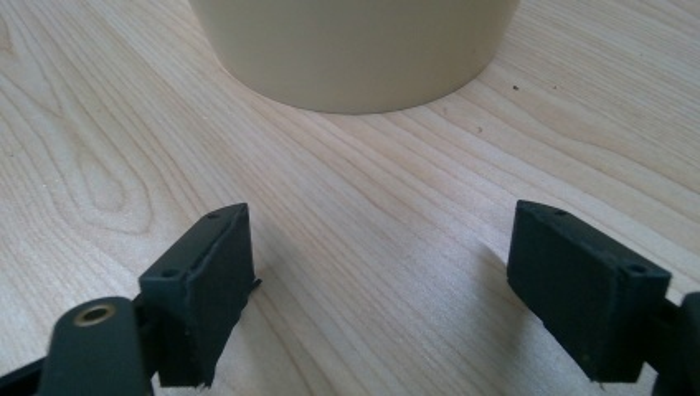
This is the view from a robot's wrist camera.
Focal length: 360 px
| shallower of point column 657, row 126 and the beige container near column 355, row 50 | the beige container near column 355, row 50 |
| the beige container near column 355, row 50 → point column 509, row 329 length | 9 centimetres |
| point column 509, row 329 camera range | 10 centimetres |
